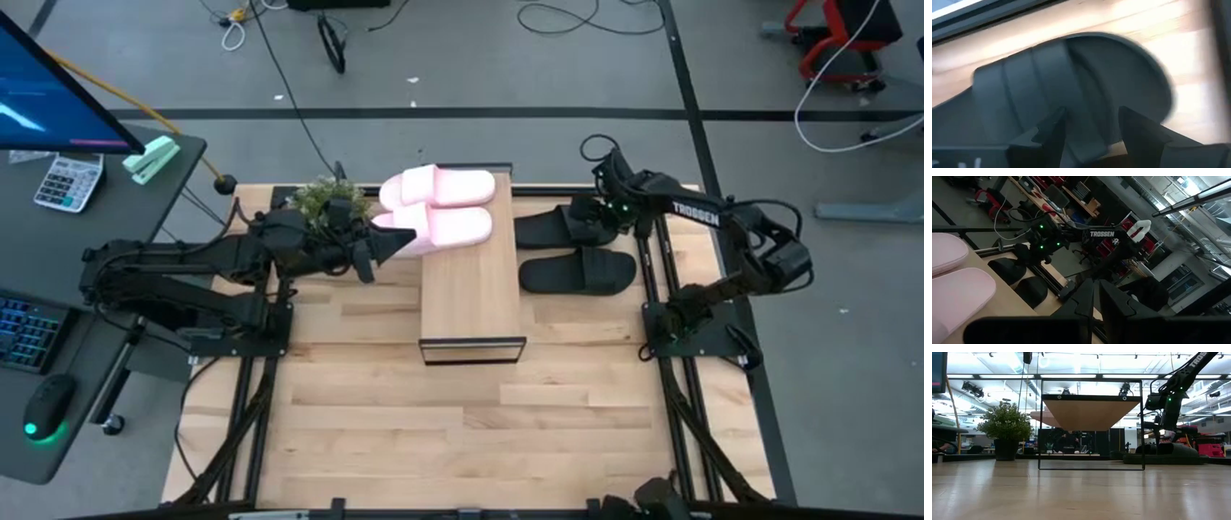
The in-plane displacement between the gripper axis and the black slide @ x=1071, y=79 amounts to 2 cm to the left and 2 cm up.
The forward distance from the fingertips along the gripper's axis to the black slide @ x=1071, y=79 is 2 cm.
